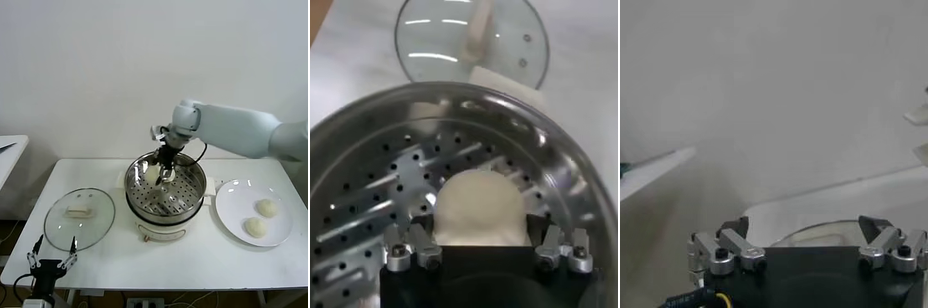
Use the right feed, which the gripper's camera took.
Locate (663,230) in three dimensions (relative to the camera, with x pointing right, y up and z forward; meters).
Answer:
(-0.338, -0.234, 0.857)

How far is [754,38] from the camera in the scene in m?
0.69

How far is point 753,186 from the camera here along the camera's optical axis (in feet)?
2.54

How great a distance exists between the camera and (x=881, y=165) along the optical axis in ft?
2.31

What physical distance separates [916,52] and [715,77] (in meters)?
0.50

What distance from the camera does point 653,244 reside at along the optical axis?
0.87m

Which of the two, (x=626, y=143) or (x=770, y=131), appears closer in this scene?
(x=770, y=131)

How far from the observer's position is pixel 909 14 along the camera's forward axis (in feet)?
2.02

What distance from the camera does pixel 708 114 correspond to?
0.75 meters

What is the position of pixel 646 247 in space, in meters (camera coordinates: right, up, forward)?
(-0.400, -0.293, 0.880)

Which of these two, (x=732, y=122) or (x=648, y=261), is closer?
(x=732, y=122)

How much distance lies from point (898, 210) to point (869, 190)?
0.413 feet

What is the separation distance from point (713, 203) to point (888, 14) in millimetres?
669

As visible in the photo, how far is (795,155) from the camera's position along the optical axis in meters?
0.73

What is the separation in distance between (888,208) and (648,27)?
0.73 meters

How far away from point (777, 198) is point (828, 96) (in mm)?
307

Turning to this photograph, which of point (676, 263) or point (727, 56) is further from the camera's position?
point (676, 263)

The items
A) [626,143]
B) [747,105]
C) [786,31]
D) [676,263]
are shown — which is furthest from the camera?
[676,263]

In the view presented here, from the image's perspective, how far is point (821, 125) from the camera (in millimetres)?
706

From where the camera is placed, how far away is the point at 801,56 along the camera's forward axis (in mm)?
677

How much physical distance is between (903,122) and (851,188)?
0.693 ft

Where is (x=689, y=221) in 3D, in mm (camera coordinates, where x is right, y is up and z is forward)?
(-250, -201, 833)

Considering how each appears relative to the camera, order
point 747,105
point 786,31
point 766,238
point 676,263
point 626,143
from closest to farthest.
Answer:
point 766,238
point 786,31
point 747,105
point 626,143
point 676,263
